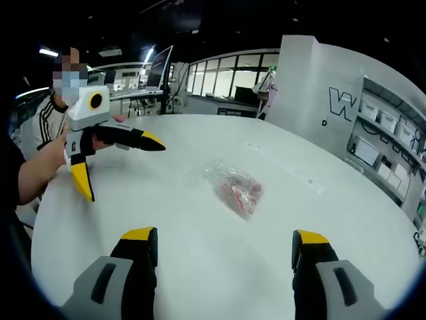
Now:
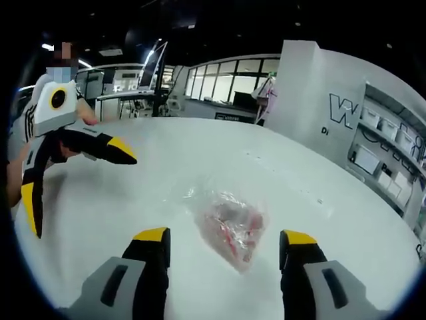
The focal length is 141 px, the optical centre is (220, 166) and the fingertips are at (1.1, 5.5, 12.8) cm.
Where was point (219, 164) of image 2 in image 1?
[227, 152]
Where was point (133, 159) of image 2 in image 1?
[163, 147]
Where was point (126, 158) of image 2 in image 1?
[157, 146]
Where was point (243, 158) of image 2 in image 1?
[245, 148]
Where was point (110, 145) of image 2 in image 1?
[143, 137]
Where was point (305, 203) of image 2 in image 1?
[304, 190]
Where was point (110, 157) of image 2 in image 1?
[143, 146]
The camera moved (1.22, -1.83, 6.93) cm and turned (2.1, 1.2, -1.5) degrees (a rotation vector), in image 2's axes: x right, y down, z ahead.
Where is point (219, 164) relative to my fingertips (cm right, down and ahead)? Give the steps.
Match in image 1: (227, 152)
Lens distortion: small
Without the rotation = (227, 152) rotated by (-2.1, -1.2, 1.5) degrees = (224, 157)
Parallax in y = 157 - 164 = -7 px, too small to triangulate
Estimated depth ≈ 31.4 cm
Right of the camera = (x - centre x) * depth / focal length = (219 - 220) * 31.4 / 141 = -0.2 cm
Down from the camera = (y - centre y) * depth / focal length = (164 - 166) * 31.4 / 141 = -0.4 cm
From the fingertips = (right, down, depth) - fingertips = (-0.2, -0.4, 31.4) - (1.1, 5.5, 12.8) = (-1.3, -5.9, 18.6) cm
Between the fingers? no
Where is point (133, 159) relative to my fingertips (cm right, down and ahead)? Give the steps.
Match in image 1: (163, 147)
Lens distortion: too large to triangulate
Estimated depth ≈ 15.3 cm
Right of the camera ≈ -11.0 cm
Down from the camera ≈ -0.8 cm
From the fingertips = (right, down, depth) - fingertips = (-11.0, -0.8, 15.3) - (1.1, 5.5, 12.8) = (-12.1, -6.3, 2.5) cm
Between the fingers? no
